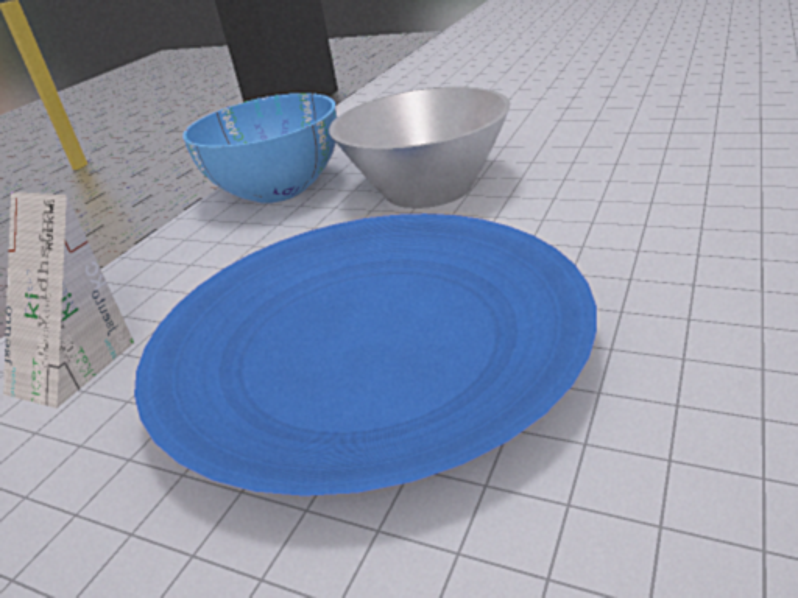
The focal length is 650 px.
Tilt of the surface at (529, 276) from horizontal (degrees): 20°
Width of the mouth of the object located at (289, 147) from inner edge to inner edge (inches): 4.4 inches
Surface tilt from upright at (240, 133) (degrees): 17°
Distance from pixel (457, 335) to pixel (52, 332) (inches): 7.9 inches
